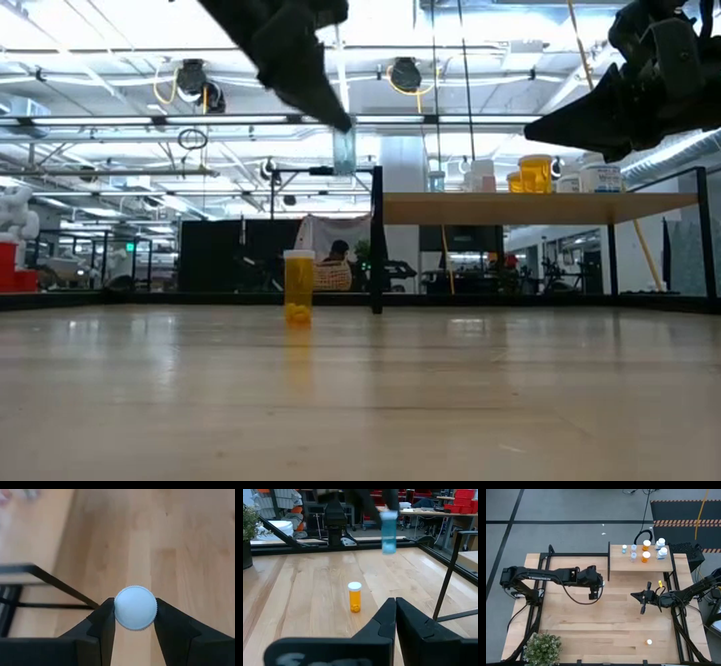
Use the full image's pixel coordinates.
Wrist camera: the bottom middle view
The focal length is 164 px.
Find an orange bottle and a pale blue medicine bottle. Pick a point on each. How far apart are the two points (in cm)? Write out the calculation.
Orange bottle: pixel (354, 597), depth ≈ 32.3 cm
Pale blue medicine bottle: pixel (388, 533), depth ≈ 24.1 cm
Offset across the image ≈ 12.2 cm
Depth offset = 32.3 - 24.1 = 8.2 cm
Distance = √(offset across the image² + depth offset²) = √(12.2² + 8.2²) = 14.7 cm
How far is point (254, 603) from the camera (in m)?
0.35
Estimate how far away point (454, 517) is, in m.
3.14
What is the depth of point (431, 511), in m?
2.74
